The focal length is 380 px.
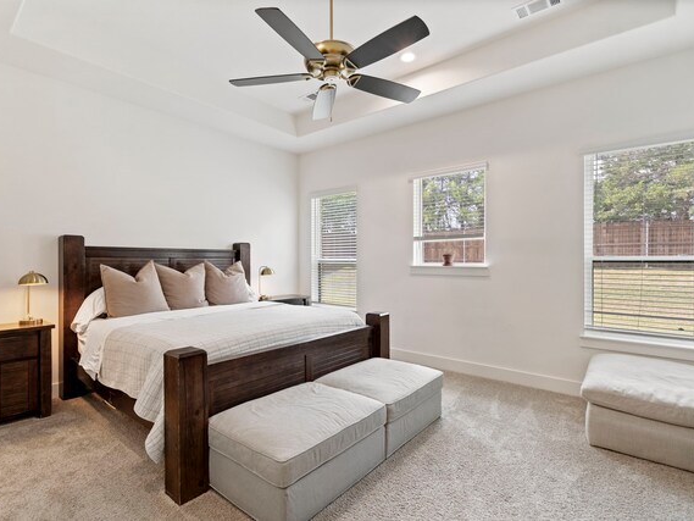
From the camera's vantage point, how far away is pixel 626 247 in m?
3.31

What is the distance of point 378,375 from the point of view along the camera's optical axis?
2731 millimetres

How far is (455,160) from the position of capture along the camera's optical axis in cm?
422

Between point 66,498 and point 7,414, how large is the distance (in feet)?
4.39

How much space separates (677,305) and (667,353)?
39 cm

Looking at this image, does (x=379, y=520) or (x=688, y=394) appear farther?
(x=688, y=394)

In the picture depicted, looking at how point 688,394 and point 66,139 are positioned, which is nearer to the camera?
point 688,394

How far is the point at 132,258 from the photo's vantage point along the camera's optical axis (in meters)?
3.81

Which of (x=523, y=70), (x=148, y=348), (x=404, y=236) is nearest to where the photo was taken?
(x=148, y=348)

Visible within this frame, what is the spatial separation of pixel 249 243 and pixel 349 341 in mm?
2559

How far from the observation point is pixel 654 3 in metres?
2.63

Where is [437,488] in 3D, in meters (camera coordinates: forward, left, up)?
(2.07, -0.49, -1.25)

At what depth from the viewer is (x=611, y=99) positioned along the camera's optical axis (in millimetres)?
3309

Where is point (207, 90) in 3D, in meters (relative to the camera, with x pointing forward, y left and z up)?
(3.87, 1.45, 1.76)

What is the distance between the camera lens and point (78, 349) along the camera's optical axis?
3.34 meters

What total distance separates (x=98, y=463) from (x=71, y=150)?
278cm

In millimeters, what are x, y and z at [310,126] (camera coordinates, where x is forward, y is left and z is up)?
(4777, 471, 1706)

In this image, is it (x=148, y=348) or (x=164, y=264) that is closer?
(x=148, y=348)

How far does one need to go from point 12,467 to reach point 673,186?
5.07 m

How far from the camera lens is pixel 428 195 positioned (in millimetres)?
4510

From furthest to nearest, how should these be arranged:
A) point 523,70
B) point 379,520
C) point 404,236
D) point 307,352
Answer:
point 404,236
point 523,70
point 307,352
point 379,520

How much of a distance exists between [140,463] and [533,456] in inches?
96.8

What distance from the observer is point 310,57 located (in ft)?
7.25
